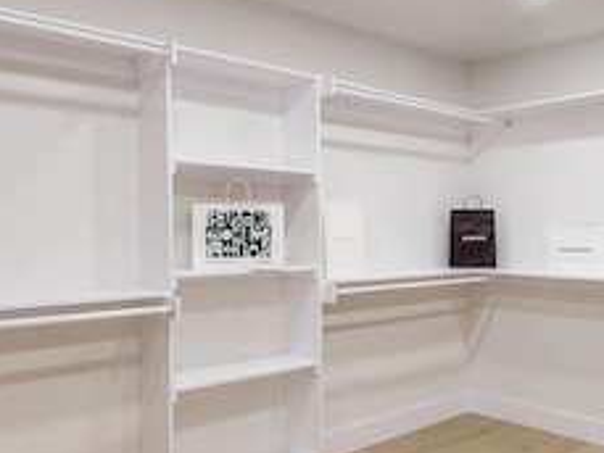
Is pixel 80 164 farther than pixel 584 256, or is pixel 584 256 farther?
pixel 584 256

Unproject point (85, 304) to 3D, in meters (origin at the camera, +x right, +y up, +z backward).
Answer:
(-0.80, -0.30, -2.63)

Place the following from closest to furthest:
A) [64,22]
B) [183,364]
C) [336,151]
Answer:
[64,22], [183,364], [336,151]

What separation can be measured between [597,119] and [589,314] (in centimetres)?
114

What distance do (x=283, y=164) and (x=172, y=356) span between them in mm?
1111

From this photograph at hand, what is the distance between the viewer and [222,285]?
3250mm

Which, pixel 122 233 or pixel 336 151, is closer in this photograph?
pixel 122 233

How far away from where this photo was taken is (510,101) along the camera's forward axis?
4.20 metres

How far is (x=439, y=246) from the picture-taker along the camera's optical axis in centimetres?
425

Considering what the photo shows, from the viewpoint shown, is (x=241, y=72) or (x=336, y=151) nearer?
(x=241, y=72)

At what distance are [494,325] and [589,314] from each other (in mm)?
676

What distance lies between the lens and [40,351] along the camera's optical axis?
108 inches

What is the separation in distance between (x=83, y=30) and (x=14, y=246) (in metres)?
0.86

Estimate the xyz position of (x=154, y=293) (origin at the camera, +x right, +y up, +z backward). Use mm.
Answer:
(-564, -266, -2701)

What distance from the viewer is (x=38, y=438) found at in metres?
2.74

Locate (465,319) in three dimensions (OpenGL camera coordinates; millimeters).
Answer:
(1118, -630, -4370)

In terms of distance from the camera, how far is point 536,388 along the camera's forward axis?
3.98 meters

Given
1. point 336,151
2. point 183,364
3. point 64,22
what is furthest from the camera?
point 336,151

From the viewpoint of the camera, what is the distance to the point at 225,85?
127 inches

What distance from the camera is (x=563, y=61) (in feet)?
12.8

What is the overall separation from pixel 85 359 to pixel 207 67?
4.40ft

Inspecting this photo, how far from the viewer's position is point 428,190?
417 cm

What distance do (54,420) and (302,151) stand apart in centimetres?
159
